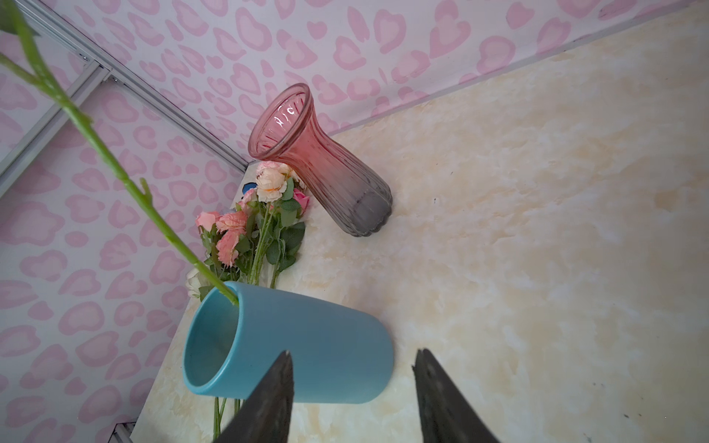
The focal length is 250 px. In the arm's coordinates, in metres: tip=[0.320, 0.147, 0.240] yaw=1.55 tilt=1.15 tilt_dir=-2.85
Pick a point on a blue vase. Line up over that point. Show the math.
Blue vase: at (307, 345)
Going straight down, the gripper lands at: (476, 384)
Error right in the image ≈ -0.094 m
Error up in the image ≈ 0.024 m
Image right, in the arm's axes = (cos(yaw), sin(yaw)) = (cos(1.55), sin(1.55)) = (0.021, 1.000)
Image up, in the arm's axes = (-sin(yaw), cos(yaw)) = (-1.000, 0.021)
Move = error right × image right + error up × image up = -0.094 × (0.021, 1.000) + 0.024 × (-1.000, 0.021) = (-0.026, -0.093) m
New position = tip + move = (0.320, 0.147) + (-0.026, -0.093) = (0.294, 0.054) m
Length of the move = √((-0.026)² + (-0.093)²) = 0.097 m
Lined up before moving (within 0.02 m)? 0.097 ≥ 0.02, so no
